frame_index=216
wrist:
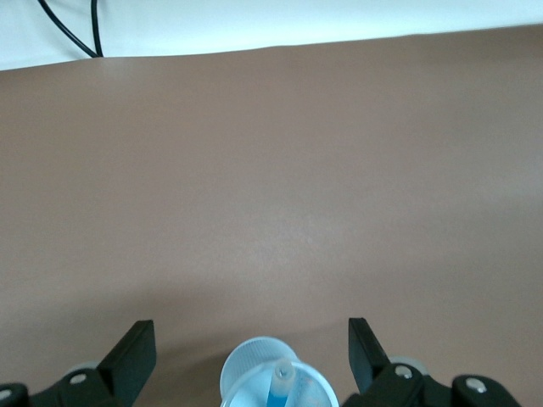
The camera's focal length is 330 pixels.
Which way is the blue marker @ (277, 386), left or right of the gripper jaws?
right
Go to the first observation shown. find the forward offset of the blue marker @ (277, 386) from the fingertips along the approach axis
6.2cm
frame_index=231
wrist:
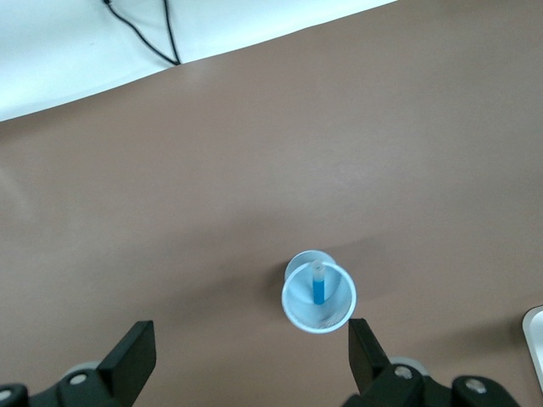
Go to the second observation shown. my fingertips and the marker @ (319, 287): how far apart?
28.4cm
